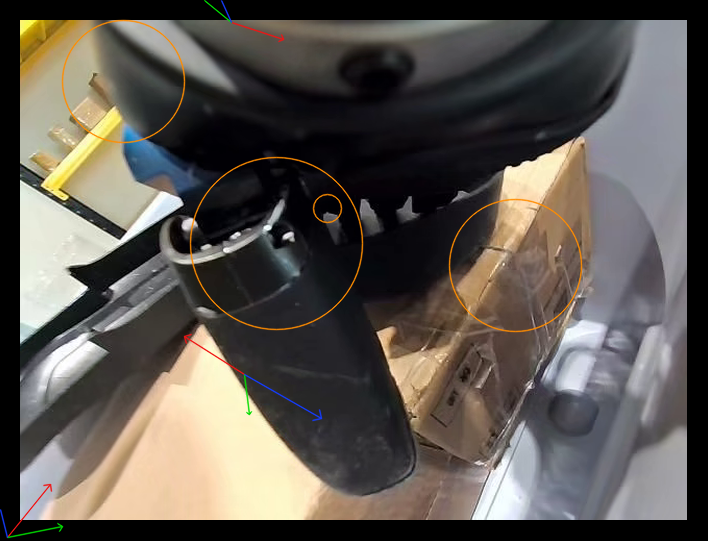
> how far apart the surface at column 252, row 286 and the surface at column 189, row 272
1.2 centimeters
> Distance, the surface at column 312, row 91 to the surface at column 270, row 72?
0.7 centimeters
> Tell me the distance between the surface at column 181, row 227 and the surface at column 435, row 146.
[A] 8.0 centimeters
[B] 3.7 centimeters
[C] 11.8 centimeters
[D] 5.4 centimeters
[D] 5.4 centimeters
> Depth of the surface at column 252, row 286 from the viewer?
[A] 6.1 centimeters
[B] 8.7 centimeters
[A] 6.1 centimeters
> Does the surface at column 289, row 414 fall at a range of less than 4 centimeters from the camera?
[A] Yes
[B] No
[B] No
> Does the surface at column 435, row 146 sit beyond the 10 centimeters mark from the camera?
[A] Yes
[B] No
[B] No
